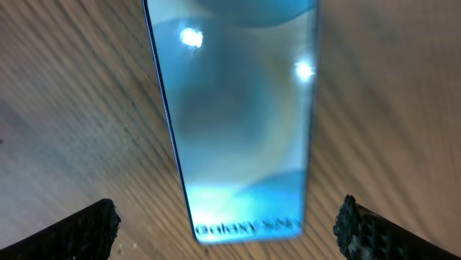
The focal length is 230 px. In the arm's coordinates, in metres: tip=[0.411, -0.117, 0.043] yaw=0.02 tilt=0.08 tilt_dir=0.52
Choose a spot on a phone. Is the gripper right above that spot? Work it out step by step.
Phone: at (234, 47)
Spot straight below the gripper: (224, 158)
Offset right in the picture ≈ 0.004 m
Offset up in the picture ≈ 0.061 m
Picture right, in the arm's axes = (cos(yaw), sin(yaw)) = (cos(0.02), sin(0.02)) = (1.000, 0.020)
Picture up, in the arm's axes = (-sin(yaw), cos(yaw)) = (-0.020, 1.000)
Move = offset right · picture right + offset up · picture up = 0.004 · (1.000, 0.020) + 0.061 · (-0.020, 1.000) = (0.003, 0.061) m
Target = tip + move = (0.411, -0.117) + (0.003, 0.061) = (0.414, -0.056) m
Length of the move = √(0.003² + 0.061²) = 0.061 m
Lined up (within 0.02 m)? 0.061 ≥ 0.02, so no
